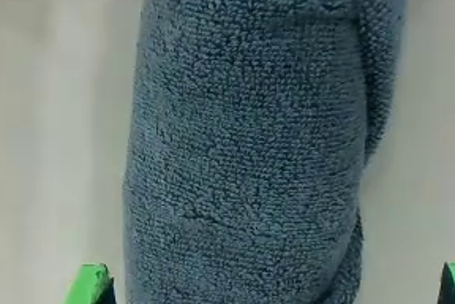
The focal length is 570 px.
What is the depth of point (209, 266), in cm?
17.8
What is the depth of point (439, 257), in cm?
24.3
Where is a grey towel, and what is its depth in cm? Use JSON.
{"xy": [272, 21], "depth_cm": 15.3}
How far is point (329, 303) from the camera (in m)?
0.195
